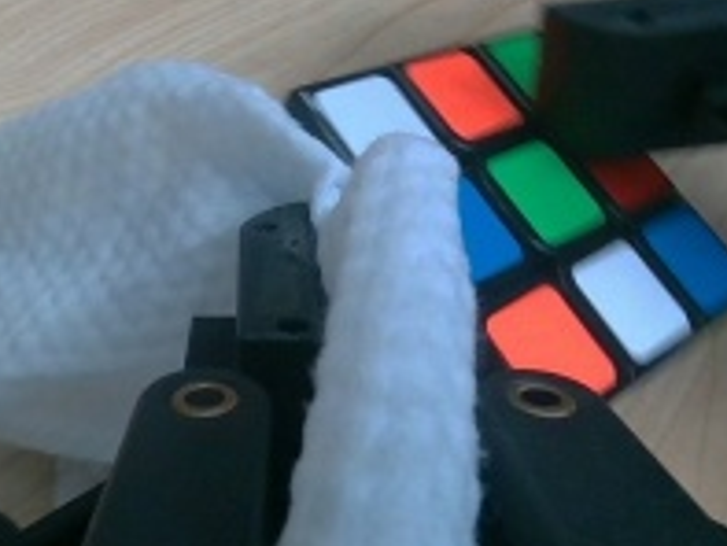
Answer this for the image: pixel (223, 35) closer to the camera than the white tissue at (116, 249)? Return a boolean.
False
Which object, pixel (142, 474) or pixel (68, 374), has more distance to the camera?
Pixel (68, 374).
Of the two, pixel (153, 79) and pixel (186, 444), which is closest to the camera?
Pixel (186, 444).
